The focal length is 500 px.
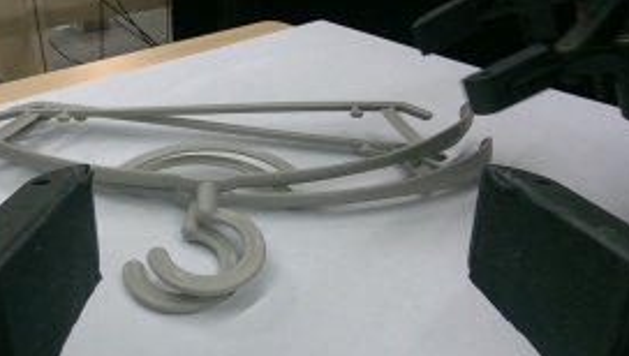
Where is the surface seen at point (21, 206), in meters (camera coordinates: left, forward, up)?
(0.047, 0.076, -0.005)

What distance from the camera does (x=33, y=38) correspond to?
4.930ft

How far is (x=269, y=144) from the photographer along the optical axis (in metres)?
0.402

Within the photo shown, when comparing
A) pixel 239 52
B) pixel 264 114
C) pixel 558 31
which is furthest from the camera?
pixel 239 52

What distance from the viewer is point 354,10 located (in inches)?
48.83

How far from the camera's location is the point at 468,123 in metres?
0.404

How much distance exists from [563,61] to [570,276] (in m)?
0.195

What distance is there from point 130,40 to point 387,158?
1.799 metres

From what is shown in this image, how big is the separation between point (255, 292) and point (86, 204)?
0.621 ft

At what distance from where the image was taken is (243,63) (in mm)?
544

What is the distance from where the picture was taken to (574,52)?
24.6 centimetres

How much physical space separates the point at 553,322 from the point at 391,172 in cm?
30.2

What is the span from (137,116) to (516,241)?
344 millimetres

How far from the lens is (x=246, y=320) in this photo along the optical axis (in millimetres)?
253

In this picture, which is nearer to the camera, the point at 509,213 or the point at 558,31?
the point at 509,213

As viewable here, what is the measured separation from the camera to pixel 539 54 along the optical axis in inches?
9.65

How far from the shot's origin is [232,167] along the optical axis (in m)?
0.349

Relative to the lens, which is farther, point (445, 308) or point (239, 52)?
point (239, 52)

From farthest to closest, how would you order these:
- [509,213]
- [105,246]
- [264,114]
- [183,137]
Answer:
[264,114] > [183,137] > [105,246] > [509,213]

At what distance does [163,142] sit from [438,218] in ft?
0.693

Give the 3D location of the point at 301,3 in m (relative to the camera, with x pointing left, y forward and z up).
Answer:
(0.036, 1.354, 0.477)

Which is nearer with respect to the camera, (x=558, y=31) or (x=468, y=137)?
(x=558, y=31)

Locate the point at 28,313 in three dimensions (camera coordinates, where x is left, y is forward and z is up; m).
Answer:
(0.041, 0.068, -0.020)
